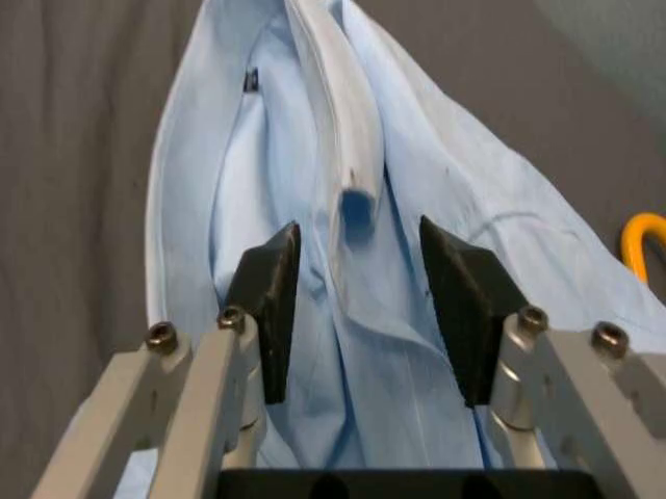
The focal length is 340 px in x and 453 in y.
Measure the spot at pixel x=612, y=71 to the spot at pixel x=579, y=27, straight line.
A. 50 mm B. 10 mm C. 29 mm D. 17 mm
A
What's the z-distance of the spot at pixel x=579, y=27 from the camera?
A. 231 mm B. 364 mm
B
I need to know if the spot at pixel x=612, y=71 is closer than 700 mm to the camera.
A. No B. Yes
B
